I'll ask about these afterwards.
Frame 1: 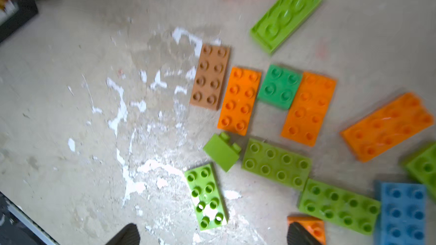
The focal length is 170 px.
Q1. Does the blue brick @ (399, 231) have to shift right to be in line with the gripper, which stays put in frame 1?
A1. No

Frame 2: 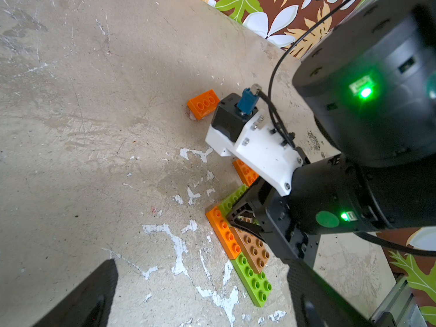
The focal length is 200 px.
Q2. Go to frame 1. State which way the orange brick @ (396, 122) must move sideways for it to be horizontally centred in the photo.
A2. Left

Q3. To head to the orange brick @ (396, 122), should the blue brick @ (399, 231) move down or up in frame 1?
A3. Up

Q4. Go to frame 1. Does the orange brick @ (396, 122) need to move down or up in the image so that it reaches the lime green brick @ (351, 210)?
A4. Down

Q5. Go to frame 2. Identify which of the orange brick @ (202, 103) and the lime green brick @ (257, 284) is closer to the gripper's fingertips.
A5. The lime green brick

